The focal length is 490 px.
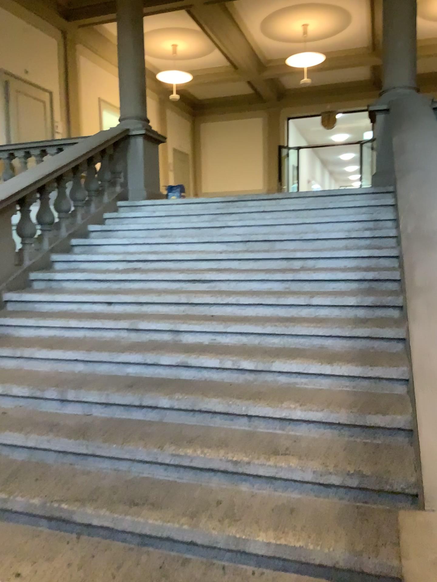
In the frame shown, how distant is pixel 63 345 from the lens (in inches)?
135

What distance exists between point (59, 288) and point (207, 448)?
8.01 feet

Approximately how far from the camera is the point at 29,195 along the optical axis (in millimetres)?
4531

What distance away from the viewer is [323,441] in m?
2.33

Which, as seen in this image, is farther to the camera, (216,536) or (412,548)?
(216,536)

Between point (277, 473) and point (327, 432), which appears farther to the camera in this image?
point (327, 432)

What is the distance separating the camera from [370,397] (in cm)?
255

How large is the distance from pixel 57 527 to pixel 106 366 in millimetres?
1128

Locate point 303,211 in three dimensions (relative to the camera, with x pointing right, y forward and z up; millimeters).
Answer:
(862, 4918, 741)

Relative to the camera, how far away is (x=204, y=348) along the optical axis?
3197mm

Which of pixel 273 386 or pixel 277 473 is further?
pixel 273 386

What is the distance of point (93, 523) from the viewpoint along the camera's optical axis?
83.7 inches

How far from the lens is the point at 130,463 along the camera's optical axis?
2.43m

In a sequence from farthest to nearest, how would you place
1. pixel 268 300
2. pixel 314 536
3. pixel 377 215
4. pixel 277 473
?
pixel 377 215
pixel 268 300
pixel 277 473
pixel 314 536

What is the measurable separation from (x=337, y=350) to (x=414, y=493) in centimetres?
106

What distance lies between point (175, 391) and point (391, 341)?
132 centimetres

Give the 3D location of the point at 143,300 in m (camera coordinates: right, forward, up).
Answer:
(-0.59, 3.86, -0.12)

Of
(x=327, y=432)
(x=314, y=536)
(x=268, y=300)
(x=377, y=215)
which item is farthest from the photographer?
(x=377, y=215)

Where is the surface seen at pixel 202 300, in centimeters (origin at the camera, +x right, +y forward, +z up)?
(-11, 370, -12)

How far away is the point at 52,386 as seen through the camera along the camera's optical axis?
303 centimetres

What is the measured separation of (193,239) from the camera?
16.0 ft

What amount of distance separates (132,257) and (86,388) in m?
1.93

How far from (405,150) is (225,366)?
2044 mm
